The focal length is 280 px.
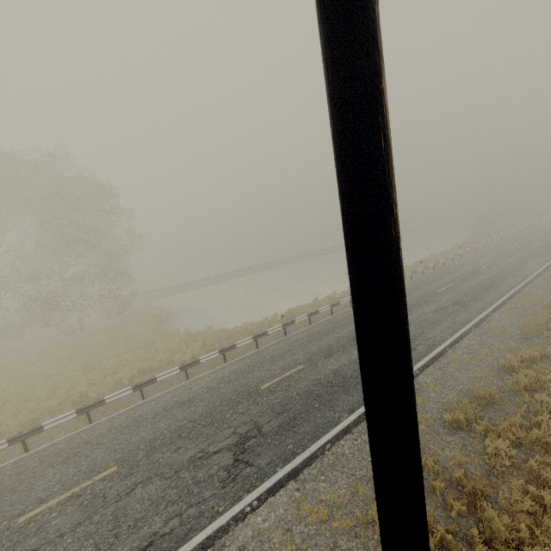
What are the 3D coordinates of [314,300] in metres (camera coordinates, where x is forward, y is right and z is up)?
(22.45, 3.19, -2.07)

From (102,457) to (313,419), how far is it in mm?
6851

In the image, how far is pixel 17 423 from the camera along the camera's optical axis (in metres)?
12.1

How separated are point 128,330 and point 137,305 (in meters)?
12.9

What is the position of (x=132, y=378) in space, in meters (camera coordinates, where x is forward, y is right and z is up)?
(14.89, -7.75, -5.56)

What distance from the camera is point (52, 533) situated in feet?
21.4

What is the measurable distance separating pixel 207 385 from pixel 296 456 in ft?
19.0

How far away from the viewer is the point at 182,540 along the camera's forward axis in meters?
5.95

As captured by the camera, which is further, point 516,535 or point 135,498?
point 135,498

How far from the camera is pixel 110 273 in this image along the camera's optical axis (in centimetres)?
2439

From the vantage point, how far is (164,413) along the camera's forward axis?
10.6 meters

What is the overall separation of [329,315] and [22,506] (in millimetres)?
16022

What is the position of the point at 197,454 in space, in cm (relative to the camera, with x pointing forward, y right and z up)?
(820, -232, -531)

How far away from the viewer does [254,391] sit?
10.9 metres

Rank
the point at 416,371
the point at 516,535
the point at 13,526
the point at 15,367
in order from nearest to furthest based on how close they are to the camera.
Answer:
the point at 516,535 → the point at 13,526 → the point at 416,371 → the point at 15,367

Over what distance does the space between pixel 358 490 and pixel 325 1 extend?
8.38 metres

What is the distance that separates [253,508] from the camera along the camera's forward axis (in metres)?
6.47

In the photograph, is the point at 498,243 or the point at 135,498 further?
the point at 498,243

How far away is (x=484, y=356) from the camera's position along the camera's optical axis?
1095 centimetres

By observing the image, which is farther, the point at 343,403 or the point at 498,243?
the point at 498,243

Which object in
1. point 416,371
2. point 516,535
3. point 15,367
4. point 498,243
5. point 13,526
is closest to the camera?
point 516,535

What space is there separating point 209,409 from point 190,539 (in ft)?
14.6

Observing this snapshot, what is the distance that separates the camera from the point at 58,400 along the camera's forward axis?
43.7ft
